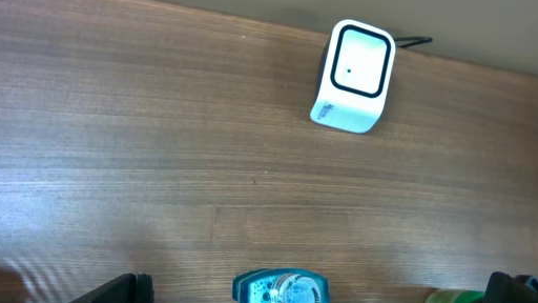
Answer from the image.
Hey, how wide's the white scanner @ (357, 59) in centimeters? Return JSON.
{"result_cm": 9.2}

How big is the white scanner @ (357, 59) along its longest side in centimeters? Return JSON.
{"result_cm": 14.0}

